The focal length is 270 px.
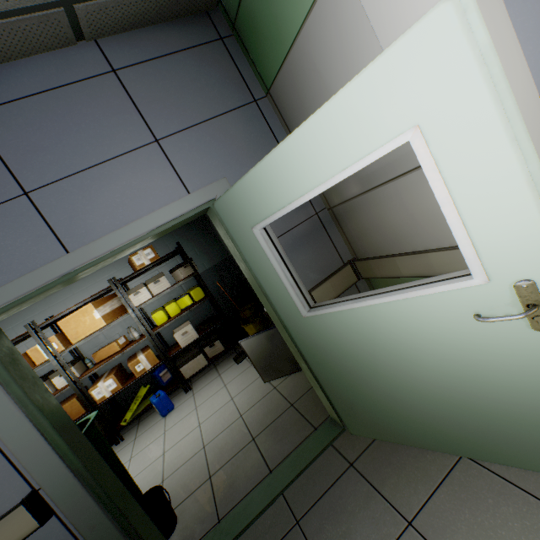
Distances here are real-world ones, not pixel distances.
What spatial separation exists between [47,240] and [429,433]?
254cm

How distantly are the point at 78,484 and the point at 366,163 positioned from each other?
7.54 ft

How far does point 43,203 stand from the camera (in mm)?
1577

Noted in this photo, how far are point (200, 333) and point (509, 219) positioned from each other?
4.58 metres

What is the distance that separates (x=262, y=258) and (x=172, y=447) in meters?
2.98

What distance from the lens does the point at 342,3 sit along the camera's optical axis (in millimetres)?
1288

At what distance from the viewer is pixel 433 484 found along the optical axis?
1.55 meters

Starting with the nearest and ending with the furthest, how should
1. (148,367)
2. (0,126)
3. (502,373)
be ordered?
(502,373), (0,126), (148,367)

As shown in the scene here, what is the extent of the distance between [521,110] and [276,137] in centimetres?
146

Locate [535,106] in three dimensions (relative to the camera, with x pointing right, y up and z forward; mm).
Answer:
(1085, 667, 1104)

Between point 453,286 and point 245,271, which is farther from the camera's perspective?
point 245,271

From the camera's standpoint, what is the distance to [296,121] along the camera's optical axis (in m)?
1.97

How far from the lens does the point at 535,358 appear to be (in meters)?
1.11

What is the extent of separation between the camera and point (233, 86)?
6.59ft

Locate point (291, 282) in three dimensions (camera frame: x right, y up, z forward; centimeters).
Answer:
(14, -8, 173)

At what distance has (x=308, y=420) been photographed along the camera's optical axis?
2.52 metres

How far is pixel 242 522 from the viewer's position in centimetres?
192

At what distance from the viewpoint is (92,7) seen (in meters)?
1.52

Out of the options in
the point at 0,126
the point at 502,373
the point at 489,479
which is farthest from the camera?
the point at 0,126

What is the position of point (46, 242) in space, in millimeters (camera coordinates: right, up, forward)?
(-1301, 160, 1574)

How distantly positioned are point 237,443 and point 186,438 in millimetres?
984

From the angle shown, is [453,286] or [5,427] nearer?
[453,286]

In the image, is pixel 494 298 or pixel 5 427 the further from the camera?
pixel 5 427
